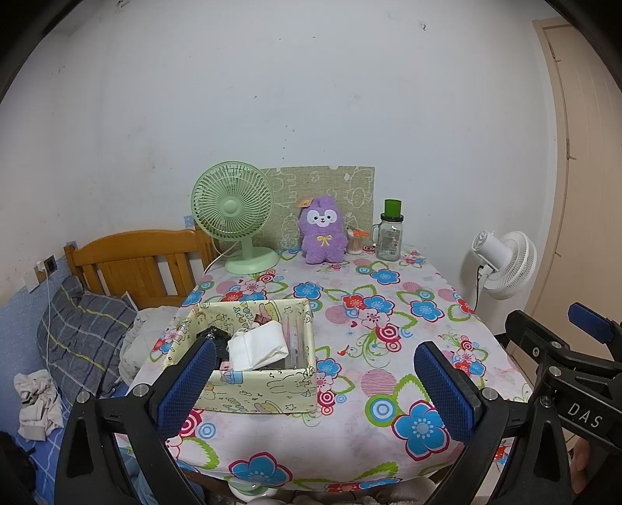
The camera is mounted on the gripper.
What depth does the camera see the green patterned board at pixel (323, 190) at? Somewhere near 0.770 metres.
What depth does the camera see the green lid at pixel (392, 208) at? Somewhere near 0.664 metres.
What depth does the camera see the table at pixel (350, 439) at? Somewhere near 0.254 metres.
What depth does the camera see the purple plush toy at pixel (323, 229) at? Somewhere near 0.708 metres.
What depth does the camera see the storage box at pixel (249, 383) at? Somewhere near 0.248 metres.
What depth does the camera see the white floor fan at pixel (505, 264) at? Somewhere near 0.688 metres.
